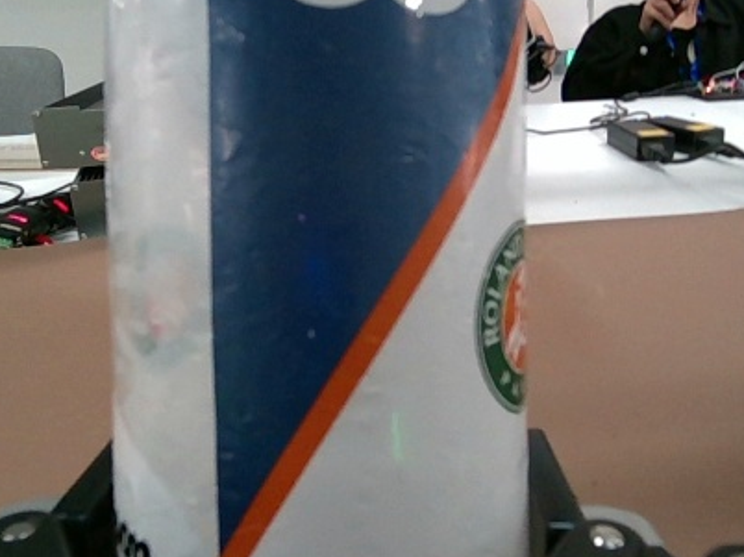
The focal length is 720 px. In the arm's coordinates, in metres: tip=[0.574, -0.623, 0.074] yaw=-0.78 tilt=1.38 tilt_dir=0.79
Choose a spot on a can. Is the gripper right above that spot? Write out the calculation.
Can: pixel (315, 82)
Spot straight below the gripper: below the picture
Error right in the picture: about 0.006 m
Error up in the picture: about -0.046 m (as if seen from straight overhead; perspective puts the point's pixel above the landing spot)
Picture right, in the arm's axes = (cos(yaw), sin(yaw)) = (cos(-0.78), sin(-0.78)) = (0.711, -0.703)
Picture up, in the arm's axes = (-sin(yaw), cos(yaw)) = (0.703, 0.711)
Move = error right * picture right + error up * picture up = 0.006 * (0.711, -0.703) + (-0.046) * (0.703, 0.711) = (-0.028, -0.037) m
Target = tip + move = (0.574, -0.623) + (-0.028, -0.037) = (0.546, -0.660) m
Length of the move = sqrt((-0.028)^2 + (-0.037)^2) = 0.046 m
Lined up (within 0.02 m)? 0.046 >= 0.02, so no
